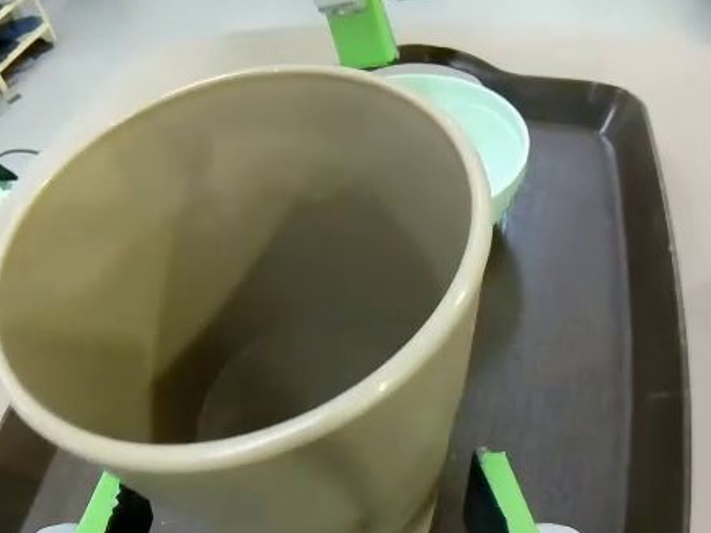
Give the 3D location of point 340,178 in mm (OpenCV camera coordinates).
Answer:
(-3, -19, 126)

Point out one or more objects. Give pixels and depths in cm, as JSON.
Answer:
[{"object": "cup", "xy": [243, 300], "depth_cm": 14.8}]

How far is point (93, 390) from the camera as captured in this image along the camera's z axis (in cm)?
10.8

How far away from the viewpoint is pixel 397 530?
13.1 cm

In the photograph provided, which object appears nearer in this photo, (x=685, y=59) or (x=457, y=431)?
(x=457, y=431)

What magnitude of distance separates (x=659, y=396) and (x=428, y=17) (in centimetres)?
237.6

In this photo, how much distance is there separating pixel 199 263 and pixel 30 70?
3.212 metres

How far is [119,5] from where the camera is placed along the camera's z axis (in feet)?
9.914

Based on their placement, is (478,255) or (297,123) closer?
(478,255)

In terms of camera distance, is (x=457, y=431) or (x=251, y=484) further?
(x=457, y=431)

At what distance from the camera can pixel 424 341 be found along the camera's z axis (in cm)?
7.0

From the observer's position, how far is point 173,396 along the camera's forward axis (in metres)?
0.141

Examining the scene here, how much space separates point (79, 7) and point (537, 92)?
3704 millimetres

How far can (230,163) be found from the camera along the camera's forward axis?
12.5 centimetres

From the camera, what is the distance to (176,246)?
129 mm

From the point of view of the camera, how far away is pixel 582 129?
0.350 meters

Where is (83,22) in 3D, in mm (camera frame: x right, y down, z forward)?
(-1529, -1438, 2969)

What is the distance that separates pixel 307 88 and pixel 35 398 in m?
0.077
